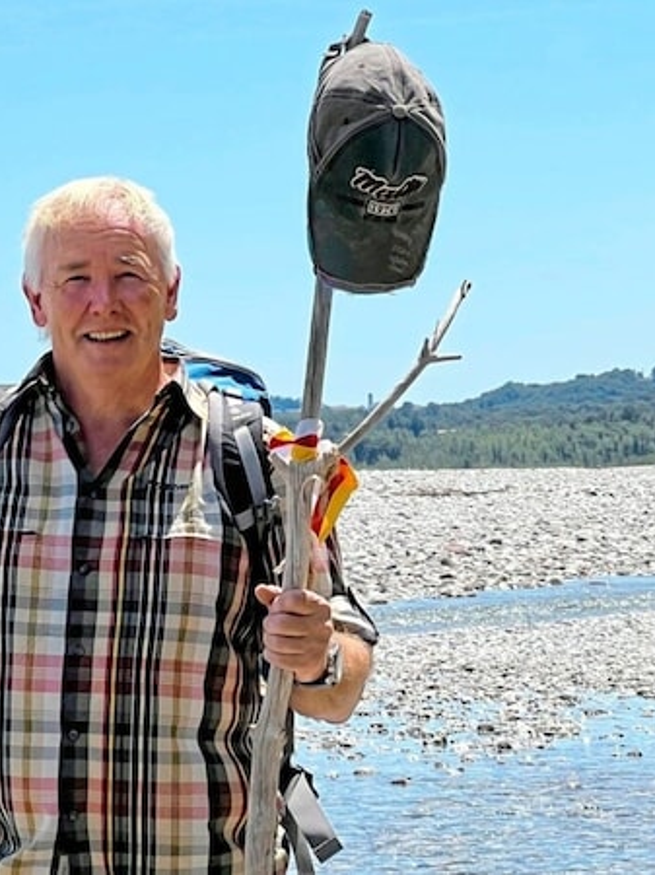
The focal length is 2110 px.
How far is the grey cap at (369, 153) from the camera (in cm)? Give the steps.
Endpoints: (365, 12), (365, 294)
Actual size ~ 38.6 cm
Size in the image = 294 - 12 = 282 px
Depth = focal length * actual size / size in the image = 2110 * 38.6 / 282 = 288.8 cm
